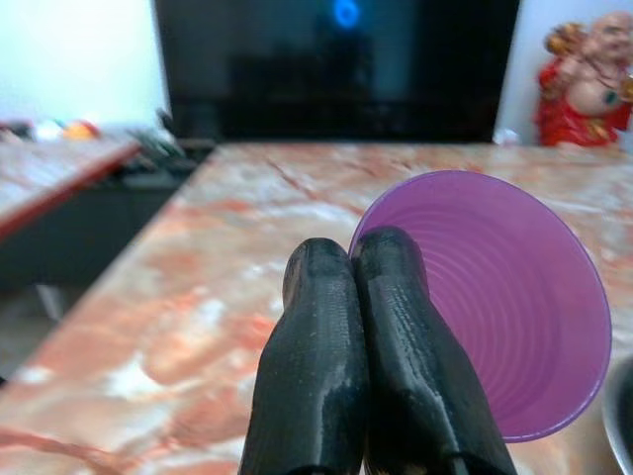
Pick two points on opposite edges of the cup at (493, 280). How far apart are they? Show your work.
Real size ≈ 8.0 cm
Opposite edges: (412, 178), (590, 400)
Size in pixels = √((590 − 412)² + (400 − 178)²) = 285 px
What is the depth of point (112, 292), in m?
0.366
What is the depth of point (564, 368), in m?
0.118
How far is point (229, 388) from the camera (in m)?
0.266
